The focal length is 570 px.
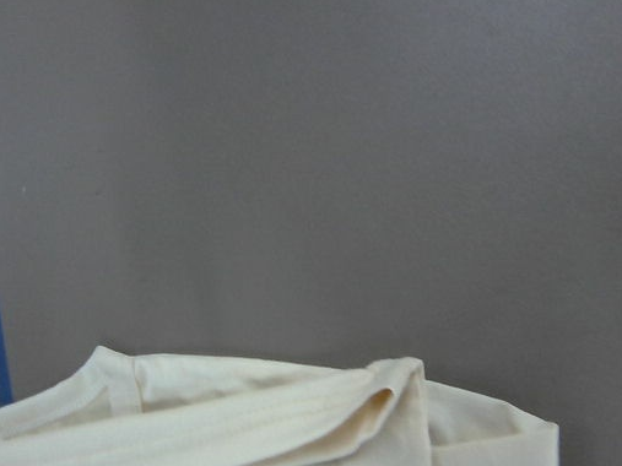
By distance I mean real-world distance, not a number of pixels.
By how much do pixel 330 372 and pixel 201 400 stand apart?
0.205 feet

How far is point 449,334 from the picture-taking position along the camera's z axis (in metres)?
0.231

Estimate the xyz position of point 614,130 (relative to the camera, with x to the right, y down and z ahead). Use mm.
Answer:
(119, -40, 220)

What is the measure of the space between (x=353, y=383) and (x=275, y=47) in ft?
0.512

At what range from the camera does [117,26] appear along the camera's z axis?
11.50 inches

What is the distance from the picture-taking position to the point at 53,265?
0.291m

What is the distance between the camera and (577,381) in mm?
216

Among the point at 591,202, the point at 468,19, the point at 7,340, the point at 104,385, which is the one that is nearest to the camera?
the point at 591,202

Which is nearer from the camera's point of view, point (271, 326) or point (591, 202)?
point (591, 202)

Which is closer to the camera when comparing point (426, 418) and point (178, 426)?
point (426, 418)

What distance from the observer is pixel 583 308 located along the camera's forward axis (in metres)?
0.217

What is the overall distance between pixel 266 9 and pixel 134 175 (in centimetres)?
10.2

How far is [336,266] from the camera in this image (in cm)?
24.8

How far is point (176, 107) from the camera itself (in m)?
0.279

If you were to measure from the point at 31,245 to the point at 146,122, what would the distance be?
0.089 m

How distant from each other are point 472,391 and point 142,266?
6.38 inches

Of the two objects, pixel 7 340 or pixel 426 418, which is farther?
pixel 7 340

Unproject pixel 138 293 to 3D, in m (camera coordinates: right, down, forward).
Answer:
(-0.083, 0.029, 0.276)

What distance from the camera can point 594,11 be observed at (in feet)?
0.741

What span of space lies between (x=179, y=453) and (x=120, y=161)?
14.3 centimetres

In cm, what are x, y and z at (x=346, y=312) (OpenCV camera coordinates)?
(1.5, 3.4, 24.4)

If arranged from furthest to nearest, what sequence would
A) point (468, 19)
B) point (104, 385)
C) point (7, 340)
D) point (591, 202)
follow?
point (7, 340)
point (104, 385)
point (468, 19)
point (591, 202)

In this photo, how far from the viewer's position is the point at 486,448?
21.9cm
